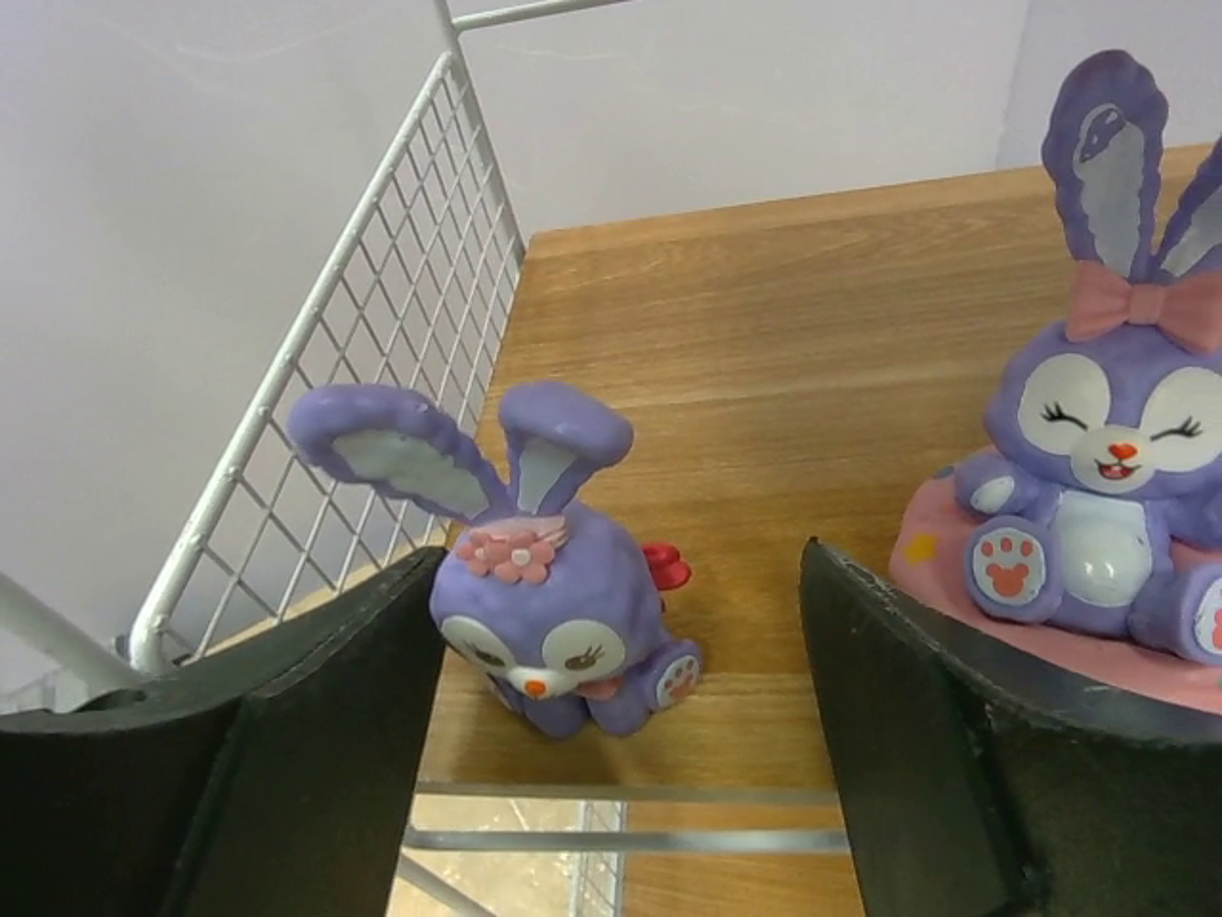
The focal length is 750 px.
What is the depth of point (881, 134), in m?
0.478
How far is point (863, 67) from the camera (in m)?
0.442
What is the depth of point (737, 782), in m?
0.132
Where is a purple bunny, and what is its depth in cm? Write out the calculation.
Position in the image: (1104, 409)
Edges: (1088, 60), (1088, 633)
Apparent span = 633 − 60 = 573 px
Real span ≈ 8.6 cm
Distance = focal length × real span / apparent span = 750 × 8.6 / 573 = 11.3 cm
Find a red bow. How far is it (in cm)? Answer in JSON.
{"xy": [1186, 310], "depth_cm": 11.1}
